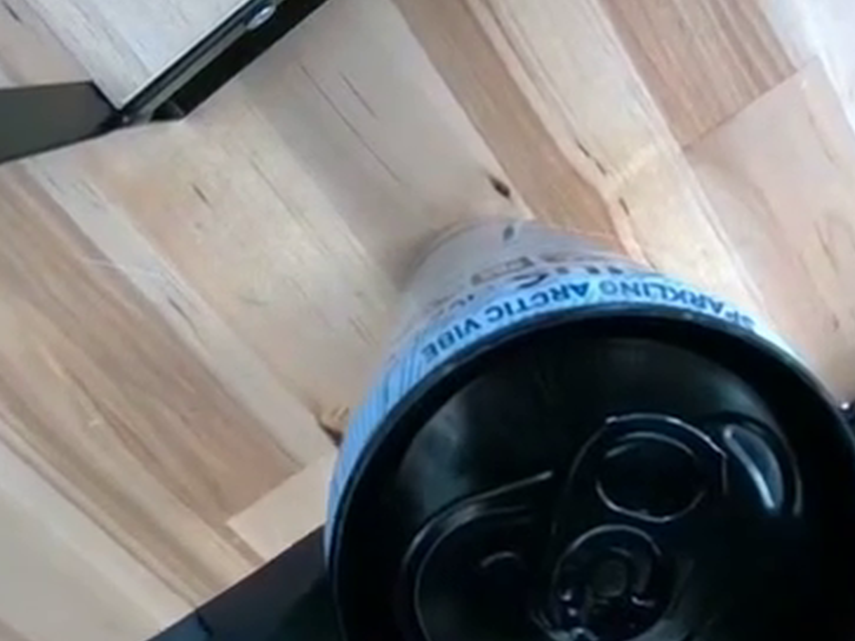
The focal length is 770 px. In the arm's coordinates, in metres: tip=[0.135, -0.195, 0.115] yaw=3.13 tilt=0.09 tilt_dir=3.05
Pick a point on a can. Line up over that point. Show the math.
Can: at (601, 510)
Where the gripper would land: (587, 546)
Error right in the image ≈ -0.004 m
Error up in the image ≈ 0.020 m
Image right, in the arm's axes = (cos(yaw), sin(yaw)) = (cos(3.13), sin(3.13)) = (-1.000, 0.012)
Image up, in the arm's axes = (-sin(yaw), cos(yaw)) = (-0.012, -1.000)
Move = error right · image right + error up · image up = -0.004 · (-1.000, 0.012) + 0.020 · (-0.012, -1.000) = (0.004, -0.020) m
New position = tip + move = (0.135, -0.195) + (0.004, -0.020) = (0.139, -0.215) m
Distance to move = √(0.004² + (-0.020)²) = 0.02040 m
Lined up before the move (within 0.02 m)? 0.02040 ≥ 0.02, so no
